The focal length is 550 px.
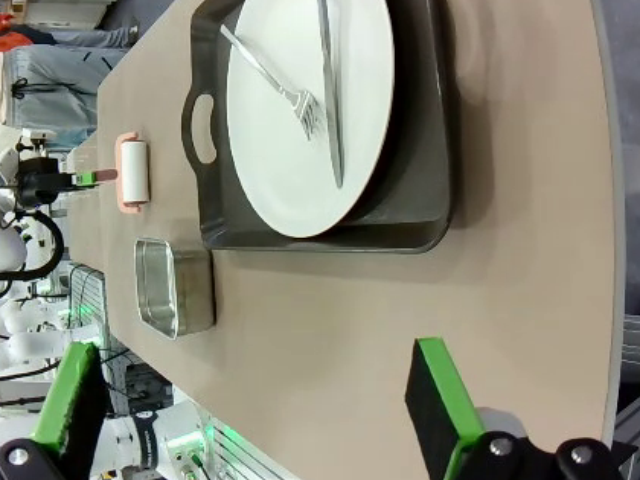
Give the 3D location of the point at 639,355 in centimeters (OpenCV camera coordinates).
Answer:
(62.3, 22.9, 93.7)

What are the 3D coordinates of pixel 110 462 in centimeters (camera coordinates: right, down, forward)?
(-43.3, 47.9, 104.8)

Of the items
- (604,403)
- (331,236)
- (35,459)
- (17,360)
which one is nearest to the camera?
(35,459)

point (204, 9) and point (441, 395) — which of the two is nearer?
point (441, 395)

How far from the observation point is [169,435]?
1090 millimetres

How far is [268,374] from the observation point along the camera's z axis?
0.585 m

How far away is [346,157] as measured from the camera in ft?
1.382

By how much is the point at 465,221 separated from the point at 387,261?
8.4 cm

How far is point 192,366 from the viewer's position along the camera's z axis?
77.8cm

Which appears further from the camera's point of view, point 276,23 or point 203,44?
point 203,44

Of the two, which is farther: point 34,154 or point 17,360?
point 17,360

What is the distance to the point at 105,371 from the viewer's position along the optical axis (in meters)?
2.058

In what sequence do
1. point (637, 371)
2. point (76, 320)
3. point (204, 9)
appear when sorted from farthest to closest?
1. point (76, 320)
2. point (637, 371)
3. point (204, 9)

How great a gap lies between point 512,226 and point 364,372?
0.189m

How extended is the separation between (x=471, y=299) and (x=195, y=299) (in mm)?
404

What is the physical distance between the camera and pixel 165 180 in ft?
2.694

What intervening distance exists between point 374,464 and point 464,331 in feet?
0.532

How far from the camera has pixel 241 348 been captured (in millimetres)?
632

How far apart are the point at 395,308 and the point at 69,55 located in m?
1.779

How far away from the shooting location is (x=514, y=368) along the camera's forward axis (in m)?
0.320

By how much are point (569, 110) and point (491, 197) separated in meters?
0.075

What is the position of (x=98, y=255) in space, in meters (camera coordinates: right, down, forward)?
(-0.897, 0.069, 2.120)

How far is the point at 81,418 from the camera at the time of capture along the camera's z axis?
0.124 m
